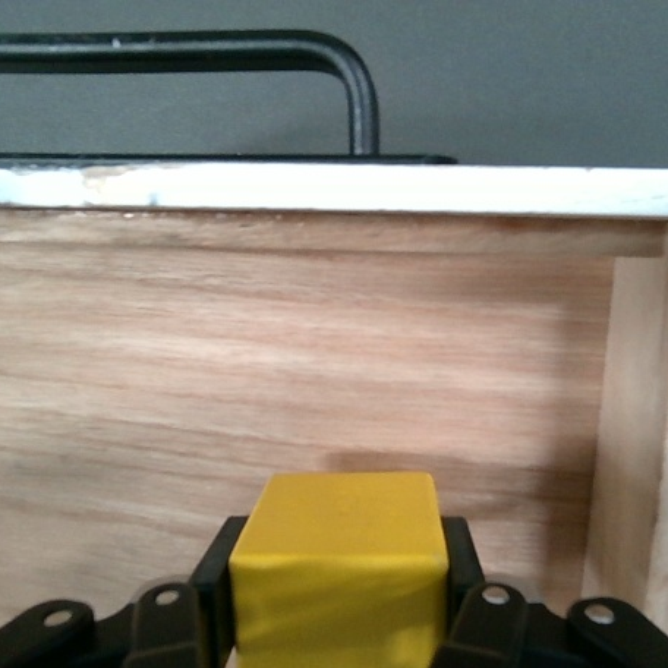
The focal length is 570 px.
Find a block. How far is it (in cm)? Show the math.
Pixel: (340, 563)
Edges: (233, 587), (446, 587)
Apparent span = 446 - 233 = 213 px
Physical span ≈ 4.6 cm
Depth = focal length · physical span / apparent span = 570 · 4.6 / 213 = 12.3 cm
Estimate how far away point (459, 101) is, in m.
0.263
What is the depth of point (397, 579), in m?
0.121
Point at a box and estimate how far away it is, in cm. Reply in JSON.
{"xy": [135, 340], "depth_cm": 18.6}
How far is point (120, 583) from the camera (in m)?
0.210
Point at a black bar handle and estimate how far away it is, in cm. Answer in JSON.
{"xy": [281, 50], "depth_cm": 13.6}
